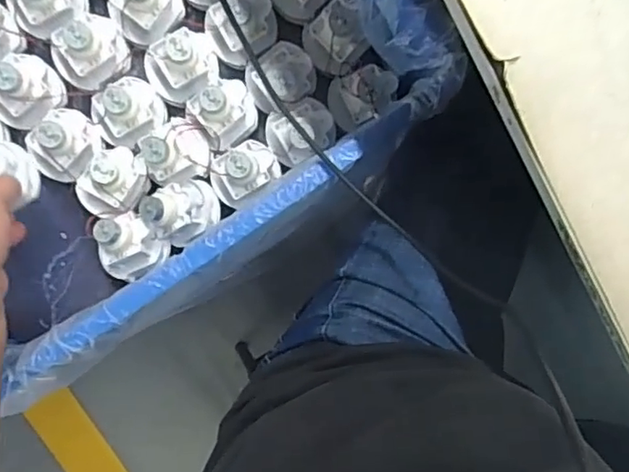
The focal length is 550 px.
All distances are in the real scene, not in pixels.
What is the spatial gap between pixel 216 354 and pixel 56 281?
444 mm

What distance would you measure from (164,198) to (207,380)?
1.772 ft

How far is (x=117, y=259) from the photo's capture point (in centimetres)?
56.6

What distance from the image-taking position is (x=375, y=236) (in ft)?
1.683

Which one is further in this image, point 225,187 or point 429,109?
point 225,187

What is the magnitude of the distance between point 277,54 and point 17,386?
38.5 centimetres

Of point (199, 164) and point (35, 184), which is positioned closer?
point (35, 184)

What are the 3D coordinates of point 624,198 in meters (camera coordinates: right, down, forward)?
(0.180, -0.020, 0.318)

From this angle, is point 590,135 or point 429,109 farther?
point 429,109

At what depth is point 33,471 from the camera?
1020 mm

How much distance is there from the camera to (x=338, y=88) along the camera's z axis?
1.894ft

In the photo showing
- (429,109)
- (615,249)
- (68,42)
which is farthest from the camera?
(68,42)

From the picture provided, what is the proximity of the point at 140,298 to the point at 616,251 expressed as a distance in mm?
370

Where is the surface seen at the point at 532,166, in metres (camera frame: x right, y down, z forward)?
(0.128, -0.039, 0.325)

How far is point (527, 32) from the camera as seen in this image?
1.030 ft

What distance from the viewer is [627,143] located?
1.045 feet

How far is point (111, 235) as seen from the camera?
0.541 meters

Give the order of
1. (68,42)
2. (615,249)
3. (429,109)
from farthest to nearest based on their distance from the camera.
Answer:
(68,42) > (429,109) > (615,249)

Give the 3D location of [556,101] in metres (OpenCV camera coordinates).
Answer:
(0.136, -0.073, 0.316)

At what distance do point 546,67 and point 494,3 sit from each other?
44 millimetres

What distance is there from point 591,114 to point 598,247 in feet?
0.247

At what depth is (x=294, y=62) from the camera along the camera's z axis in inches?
21.96

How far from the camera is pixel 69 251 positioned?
607mm
